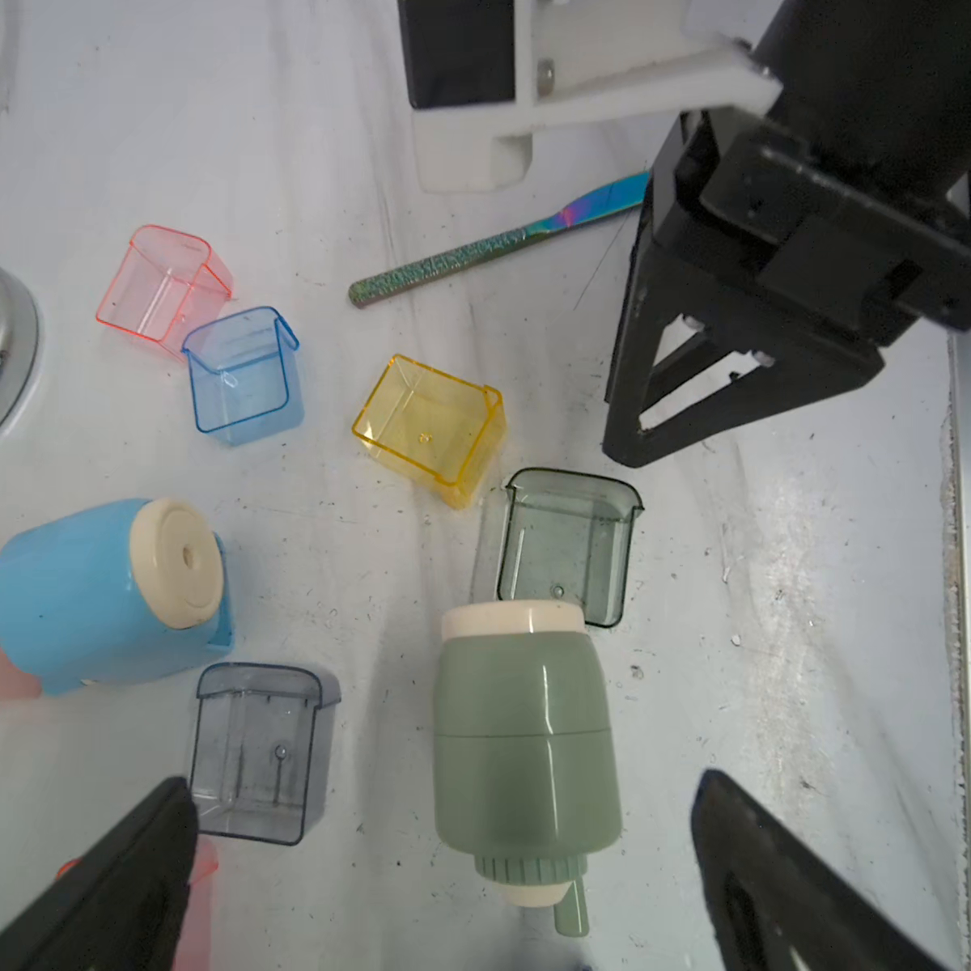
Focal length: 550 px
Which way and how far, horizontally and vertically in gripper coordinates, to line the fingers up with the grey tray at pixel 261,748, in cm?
7.1cm to the left, then 11.8cm down.
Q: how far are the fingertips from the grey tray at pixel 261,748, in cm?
Approx. 17.3cm.
